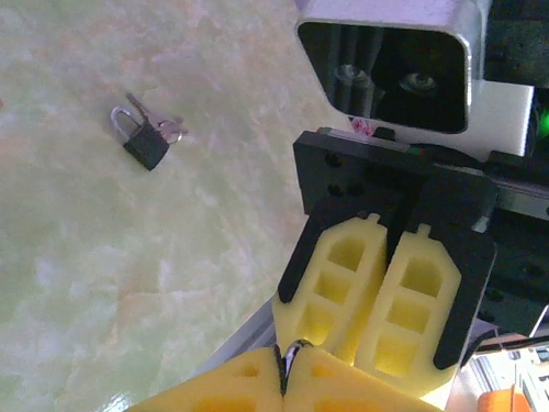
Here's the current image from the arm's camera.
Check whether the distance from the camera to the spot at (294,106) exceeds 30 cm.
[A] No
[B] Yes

[B] Yes

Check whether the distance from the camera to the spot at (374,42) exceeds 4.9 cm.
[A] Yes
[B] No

[A] Yes

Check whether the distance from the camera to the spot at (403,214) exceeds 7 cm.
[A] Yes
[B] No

[A] Yes

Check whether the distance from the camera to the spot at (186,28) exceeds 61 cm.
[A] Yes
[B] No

[B] No

